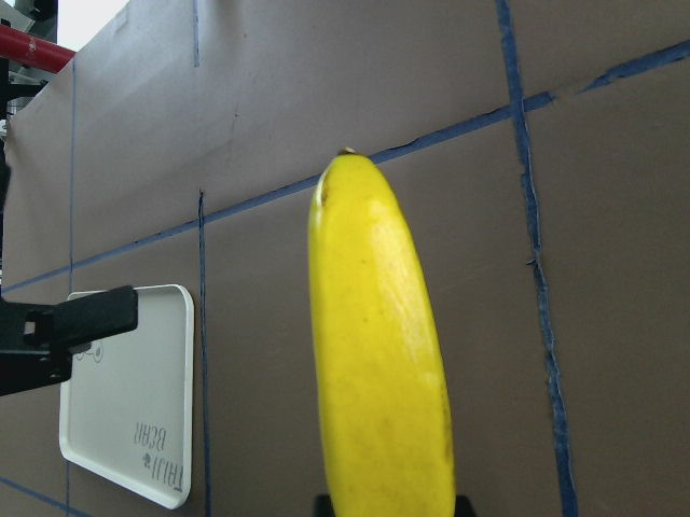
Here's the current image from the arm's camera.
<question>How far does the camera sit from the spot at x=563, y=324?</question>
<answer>12.9 in from the camera.</answer>
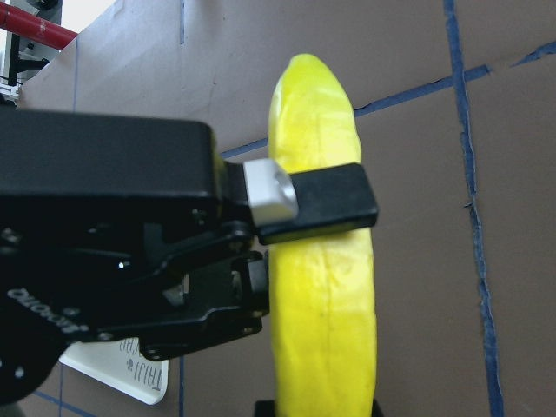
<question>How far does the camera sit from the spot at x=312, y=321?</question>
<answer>4.5 in from the camera.</answer>
